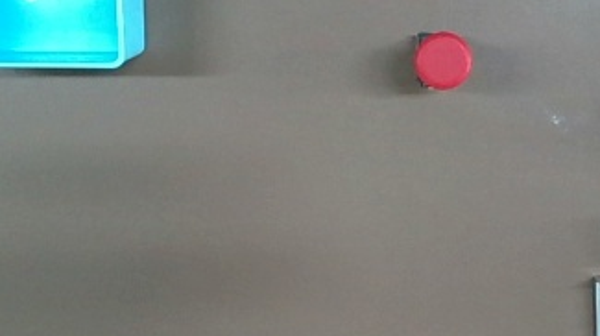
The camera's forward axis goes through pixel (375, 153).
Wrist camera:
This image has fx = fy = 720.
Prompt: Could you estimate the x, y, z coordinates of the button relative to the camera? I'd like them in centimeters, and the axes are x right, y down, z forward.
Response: (4.6, -6.1, 47.8)

